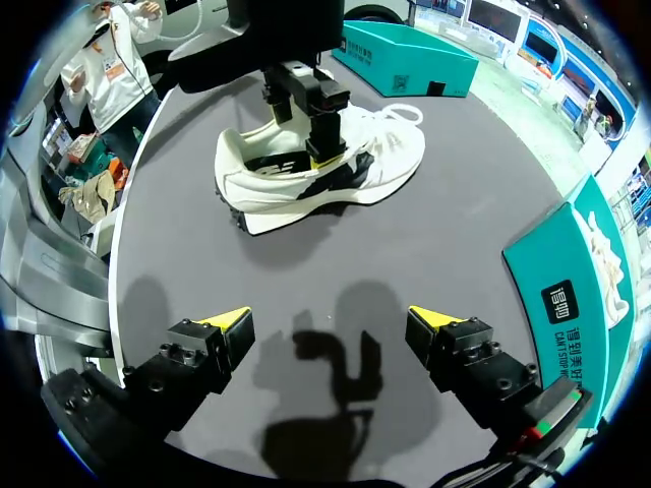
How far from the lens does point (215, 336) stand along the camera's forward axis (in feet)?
0.229

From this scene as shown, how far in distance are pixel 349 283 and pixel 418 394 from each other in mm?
158

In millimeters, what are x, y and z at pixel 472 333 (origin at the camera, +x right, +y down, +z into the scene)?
(54, 38, 62)

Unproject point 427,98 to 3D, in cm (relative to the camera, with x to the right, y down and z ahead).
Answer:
(24.3, -34.0, 42.1)

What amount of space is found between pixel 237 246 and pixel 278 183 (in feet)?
0.351

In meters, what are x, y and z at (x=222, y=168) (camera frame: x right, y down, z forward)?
(-0.107, -0.065, 0.188)

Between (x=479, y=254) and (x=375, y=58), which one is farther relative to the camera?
(x=375, y=58)

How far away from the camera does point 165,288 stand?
231 mm

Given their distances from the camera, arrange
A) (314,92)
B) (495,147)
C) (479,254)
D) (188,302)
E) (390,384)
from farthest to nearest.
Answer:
(495,147) → (479,254) → (188,302) → (390,384) → (314,92)

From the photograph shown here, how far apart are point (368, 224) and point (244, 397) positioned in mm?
259

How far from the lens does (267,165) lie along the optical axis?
0.253 m

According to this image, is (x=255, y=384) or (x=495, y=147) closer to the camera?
(x=255, y=384)

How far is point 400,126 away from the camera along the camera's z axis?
259mm

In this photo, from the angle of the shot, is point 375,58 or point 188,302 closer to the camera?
point 188,302

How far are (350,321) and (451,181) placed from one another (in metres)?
0.260

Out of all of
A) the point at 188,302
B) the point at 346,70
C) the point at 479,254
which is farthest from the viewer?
the point at 346,70

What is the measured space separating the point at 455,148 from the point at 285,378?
0.448 m

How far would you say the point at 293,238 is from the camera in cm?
26.1

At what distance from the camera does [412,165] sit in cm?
27.0

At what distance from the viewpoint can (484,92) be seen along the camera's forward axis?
0.454 m

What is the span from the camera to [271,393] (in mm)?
180

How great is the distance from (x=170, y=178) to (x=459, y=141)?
1.861 ft

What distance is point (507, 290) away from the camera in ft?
0.721
